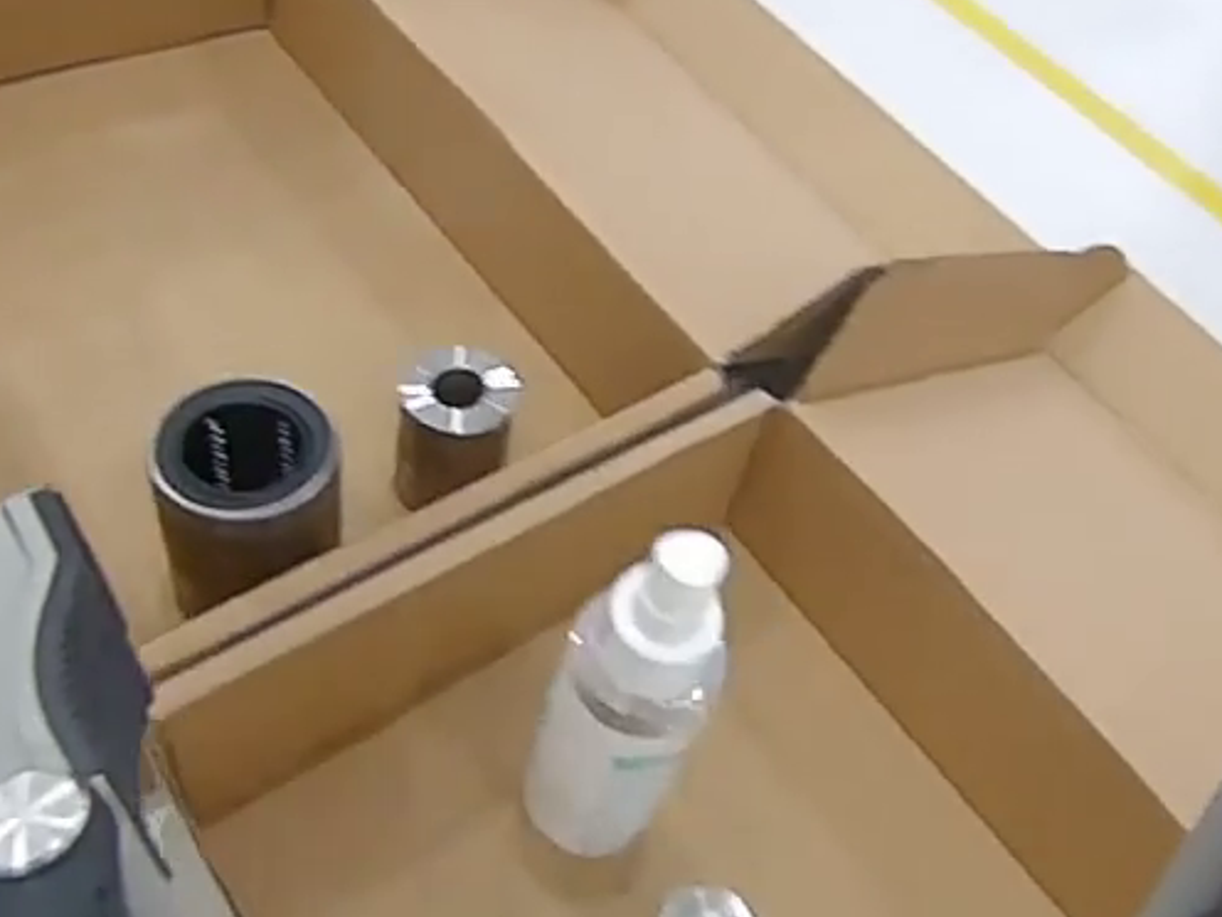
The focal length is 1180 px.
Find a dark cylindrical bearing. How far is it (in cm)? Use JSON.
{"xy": [250, 459], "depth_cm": 34.7}
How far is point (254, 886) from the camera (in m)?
0.32
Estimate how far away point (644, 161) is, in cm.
49.2
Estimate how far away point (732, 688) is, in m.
0.39
